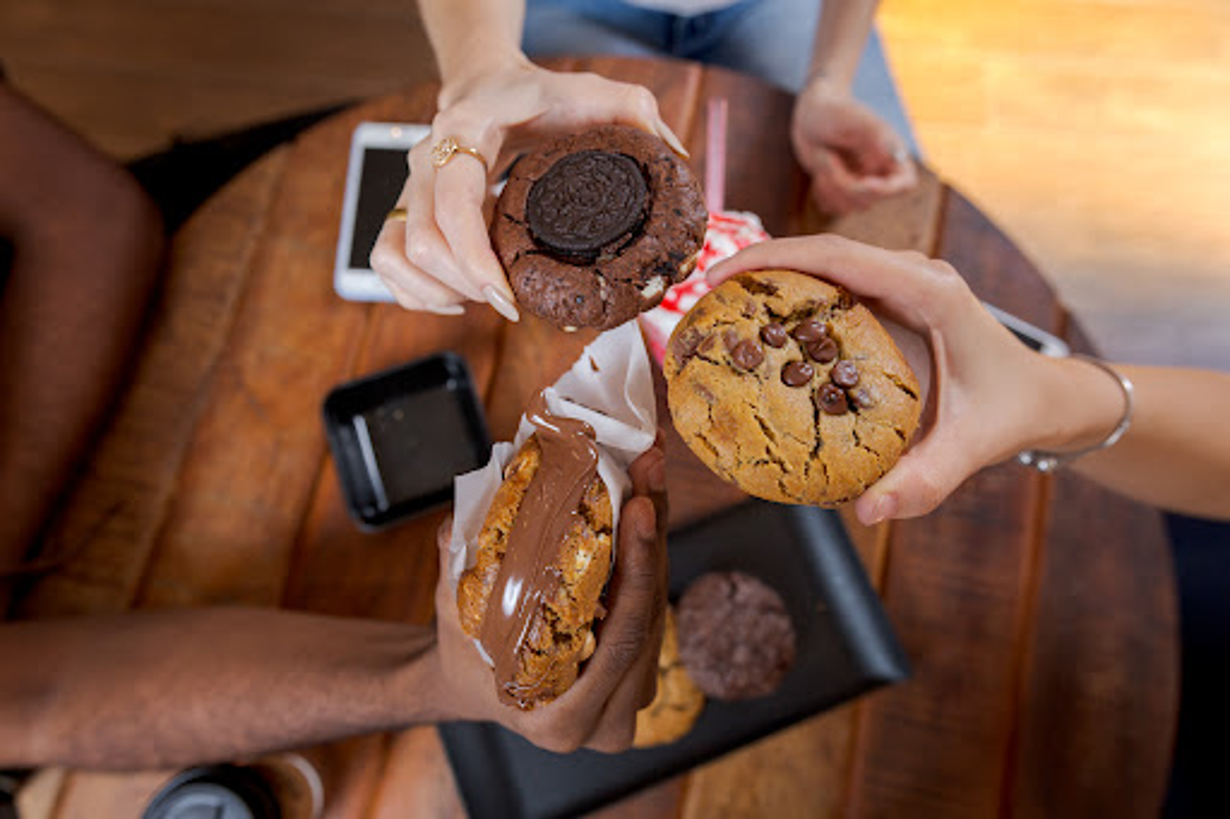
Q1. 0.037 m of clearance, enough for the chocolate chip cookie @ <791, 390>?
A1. No

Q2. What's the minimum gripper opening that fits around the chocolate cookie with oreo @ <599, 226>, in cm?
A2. Around 7.3 cm across.

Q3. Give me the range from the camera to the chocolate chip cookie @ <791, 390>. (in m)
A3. Maybe 0.313 m.

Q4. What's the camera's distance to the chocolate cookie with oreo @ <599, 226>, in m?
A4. The depth is 0.310 m.

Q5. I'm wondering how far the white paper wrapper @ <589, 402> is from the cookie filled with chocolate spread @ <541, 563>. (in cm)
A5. Just about 6.4 cm.

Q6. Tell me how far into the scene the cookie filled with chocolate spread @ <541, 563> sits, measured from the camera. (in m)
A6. Somewhere near 0.299 m.

